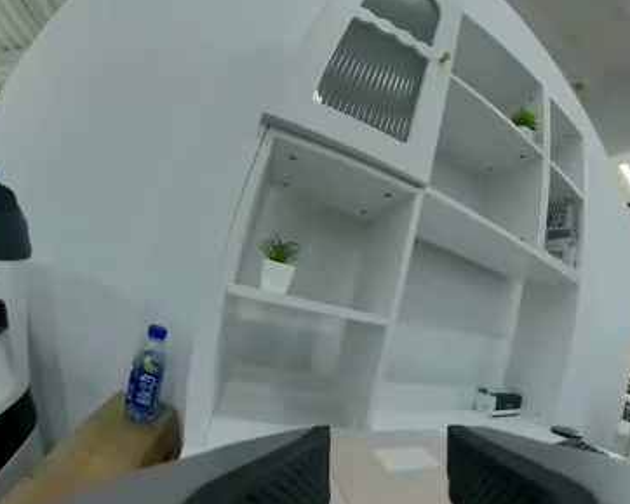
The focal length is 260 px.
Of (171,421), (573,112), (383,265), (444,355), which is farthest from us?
(573,112)

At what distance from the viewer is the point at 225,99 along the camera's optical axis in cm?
74.3

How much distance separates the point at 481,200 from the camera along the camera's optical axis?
78.3cm

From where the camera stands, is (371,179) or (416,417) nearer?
(371,179)

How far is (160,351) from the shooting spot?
0.540 m

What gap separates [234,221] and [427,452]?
45.0 cm

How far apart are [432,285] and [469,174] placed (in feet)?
1.344

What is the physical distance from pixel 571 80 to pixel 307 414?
6.090 metres

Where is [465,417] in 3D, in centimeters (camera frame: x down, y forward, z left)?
(49.9, 59.3, -43.1)

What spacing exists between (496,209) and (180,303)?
952 millimetres

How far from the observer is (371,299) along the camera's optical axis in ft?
1.644

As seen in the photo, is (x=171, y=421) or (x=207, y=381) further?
(x=171, y=421)

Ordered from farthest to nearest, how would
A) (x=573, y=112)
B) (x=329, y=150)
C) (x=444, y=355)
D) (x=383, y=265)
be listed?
1. (x=573, y=112)
2. (x=444, y=355)
3. (x=383, y=265)
4. (x=329, y=150)

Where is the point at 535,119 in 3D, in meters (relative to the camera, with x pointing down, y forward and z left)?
(-0.435, 0.576, -0.608)

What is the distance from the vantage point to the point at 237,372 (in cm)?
58.0

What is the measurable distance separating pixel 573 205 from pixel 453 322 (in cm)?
62.8

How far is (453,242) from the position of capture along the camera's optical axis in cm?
66.4

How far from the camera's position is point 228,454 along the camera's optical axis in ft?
0.226

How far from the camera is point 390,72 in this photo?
0.465 metres

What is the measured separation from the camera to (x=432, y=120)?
46.9cm

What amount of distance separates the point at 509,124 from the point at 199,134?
82.3 centimetres

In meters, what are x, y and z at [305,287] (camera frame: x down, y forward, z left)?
(0.089, 0.671, 0.026)

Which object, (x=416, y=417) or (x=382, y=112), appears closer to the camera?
(x=382, y=112)
